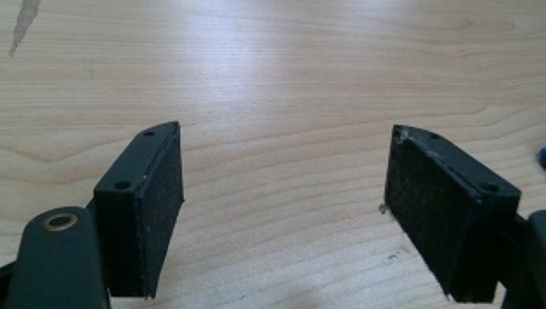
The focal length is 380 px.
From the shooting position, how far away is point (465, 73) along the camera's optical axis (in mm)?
241

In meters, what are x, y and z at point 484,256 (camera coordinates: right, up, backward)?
(0.040, -0.019, -0.075)

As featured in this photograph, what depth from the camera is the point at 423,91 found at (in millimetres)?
217

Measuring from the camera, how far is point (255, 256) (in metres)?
0.128

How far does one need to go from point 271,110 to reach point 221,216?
6.3 centimetres

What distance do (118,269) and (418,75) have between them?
20.6cm

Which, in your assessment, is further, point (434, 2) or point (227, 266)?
point (434, 2)

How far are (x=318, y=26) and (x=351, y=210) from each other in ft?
0.450

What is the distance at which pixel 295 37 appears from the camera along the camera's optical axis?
226mm

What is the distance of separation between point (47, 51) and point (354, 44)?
0.171 meters

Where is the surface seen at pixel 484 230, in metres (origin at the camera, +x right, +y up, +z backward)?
(0.039, -0.014, -0.073)

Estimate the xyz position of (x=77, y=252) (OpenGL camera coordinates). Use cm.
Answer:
(-3.1, -1.6, -5.8)

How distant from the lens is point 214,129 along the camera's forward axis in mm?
161

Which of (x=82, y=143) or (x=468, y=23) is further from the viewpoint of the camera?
(x=468, y=23)

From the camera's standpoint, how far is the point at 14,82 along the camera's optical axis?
153mm

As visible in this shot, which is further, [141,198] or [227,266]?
[227,266]

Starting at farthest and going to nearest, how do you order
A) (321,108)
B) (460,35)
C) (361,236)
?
(460,35), (321,108), (361,236)

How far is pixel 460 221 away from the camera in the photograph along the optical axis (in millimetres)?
75

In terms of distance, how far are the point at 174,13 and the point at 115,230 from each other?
0.582ft

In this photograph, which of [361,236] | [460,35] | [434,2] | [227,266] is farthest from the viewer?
[434,2]

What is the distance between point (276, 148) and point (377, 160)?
0.151 feet

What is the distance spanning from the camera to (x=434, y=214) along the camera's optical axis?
8.4 cm

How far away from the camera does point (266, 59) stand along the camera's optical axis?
0.668ft
